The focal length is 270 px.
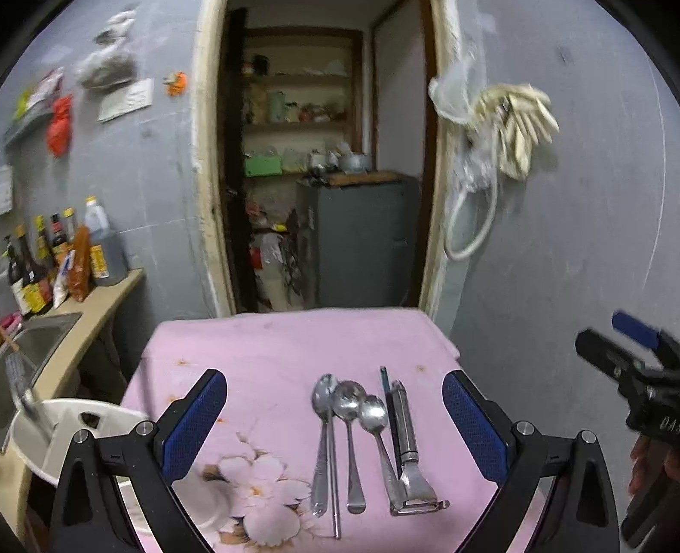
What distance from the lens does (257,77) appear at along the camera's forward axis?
1.39 m

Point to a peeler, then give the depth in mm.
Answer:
(408, 453), 211 mm

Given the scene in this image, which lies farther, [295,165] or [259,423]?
[295,165]

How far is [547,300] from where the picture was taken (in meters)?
0.52

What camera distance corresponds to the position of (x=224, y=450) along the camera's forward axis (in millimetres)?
209

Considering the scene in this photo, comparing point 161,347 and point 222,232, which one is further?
point 222,232

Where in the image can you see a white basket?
[59, 431]

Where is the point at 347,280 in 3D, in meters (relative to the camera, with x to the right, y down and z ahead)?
(0.036, 0.019, 1.205)

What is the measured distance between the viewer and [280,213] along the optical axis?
6.228 feet

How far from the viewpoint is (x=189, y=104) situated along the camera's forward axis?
0.48 metres

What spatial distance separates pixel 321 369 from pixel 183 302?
0.57 meters

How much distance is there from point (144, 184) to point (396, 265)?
3.558 feet

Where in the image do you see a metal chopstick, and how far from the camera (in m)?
[332, 479], 0.193 m

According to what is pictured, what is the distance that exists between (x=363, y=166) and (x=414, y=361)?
3.817 feet

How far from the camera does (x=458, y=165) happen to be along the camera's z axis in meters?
0.71

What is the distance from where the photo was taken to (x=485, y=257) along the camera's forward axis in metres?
0.76

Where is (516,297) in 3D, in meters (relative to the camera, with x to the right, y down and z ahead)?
(0.509, 0.051, 0.637)

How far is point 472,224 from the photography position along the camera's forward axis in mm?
780

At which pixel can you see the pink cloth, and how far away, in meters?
(275, 345), 0.355 meters

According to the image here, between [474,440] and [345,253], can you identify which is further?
[345,253]

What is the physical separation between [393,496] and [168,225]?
74.0 centimetres
